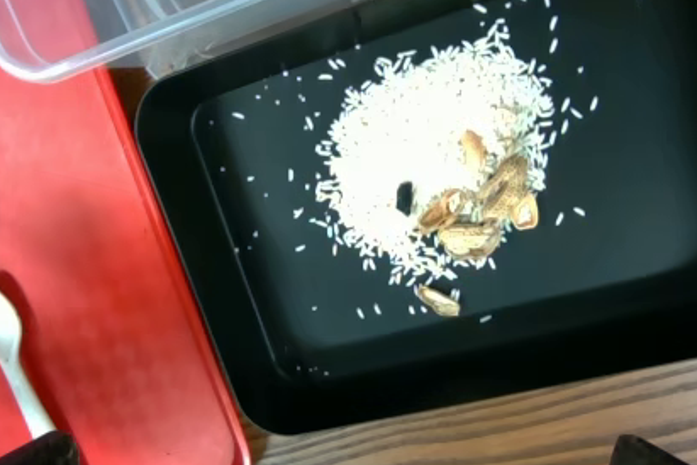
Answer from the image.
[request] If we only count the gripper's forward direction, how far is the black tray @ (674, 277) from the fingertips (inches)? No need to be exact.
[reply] 7 in
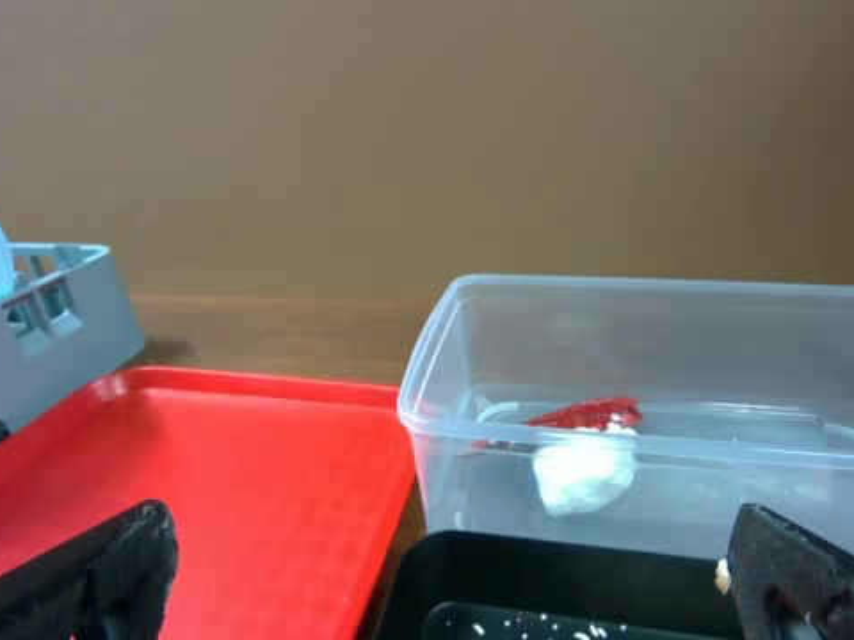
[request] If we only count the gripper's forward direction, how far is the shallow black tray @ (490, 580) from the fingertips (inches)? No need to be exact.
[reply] 5 in
